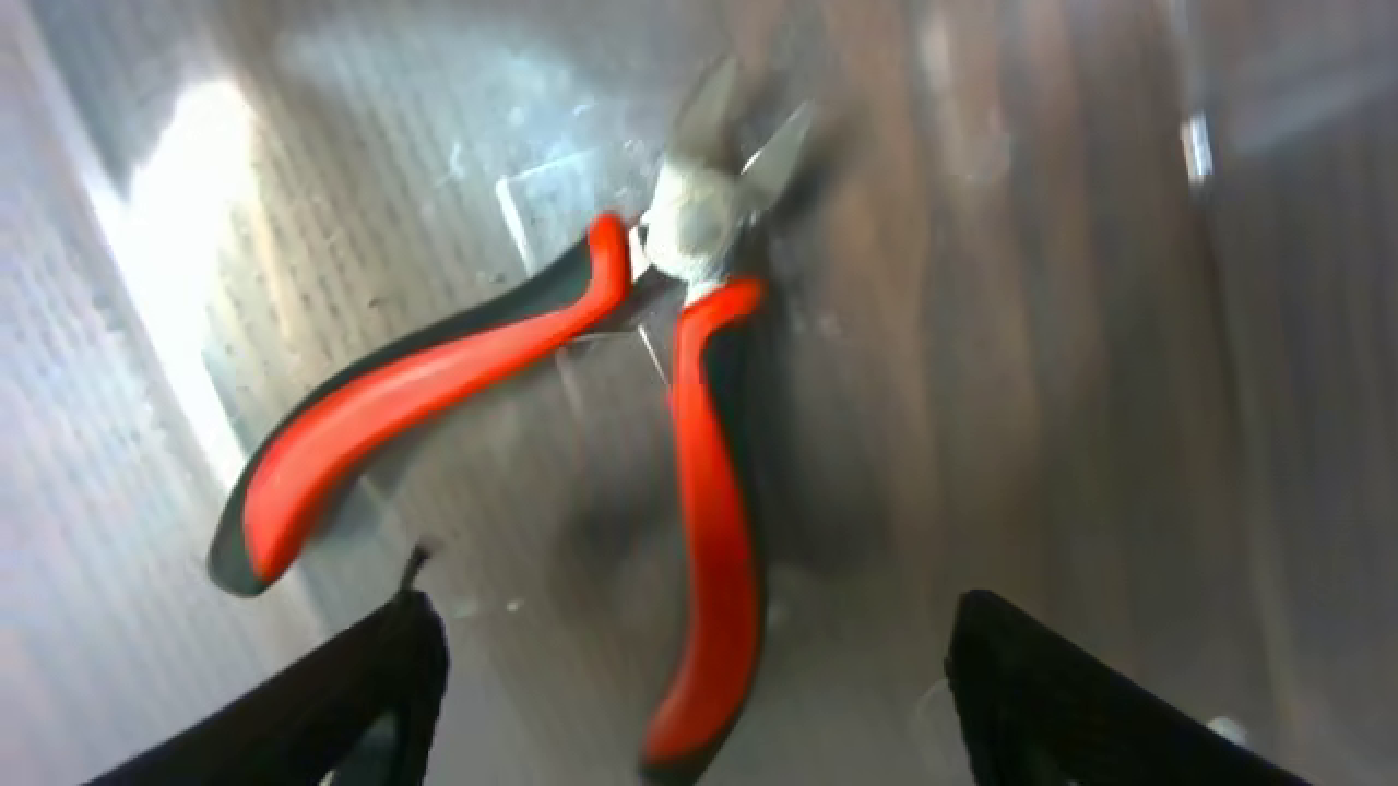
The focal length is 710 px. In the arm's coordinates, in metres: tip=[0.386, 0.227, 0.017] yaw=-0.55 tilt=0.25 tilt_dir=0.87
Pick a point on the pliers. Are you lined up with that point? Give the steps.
Pliers: at (700, 437)
Where the gripper would land: (687, 586)
Offset right in the picture ≈ 0.001 m
Offset up in the picture ≈ 0.024 m
Picture right, in the arm's axes = (cos(yaw), sin(yaw)) = (cos(-0.55), sin(-0.55)) = (0.853, -0.523)
Picture up, in the arm's axes = (-sin(yaw), cos(yaw)) = (0.523, 0.853)
Move = offset right × picture right + offset up × picture up = 0.001 × (0.853, -0.523) + 0.024 × (0.523, 0.853) = (0.013, 0.020) m
Target = tip + move = (0.386, 0.227) + (0.013, 0.020) = (0.399, 0.247) m
Distance to move = √(0.013² + 0.020²) = 0.024 m
Lined up (within 0.02 m)? 0.024 ≥ 0.02, so no
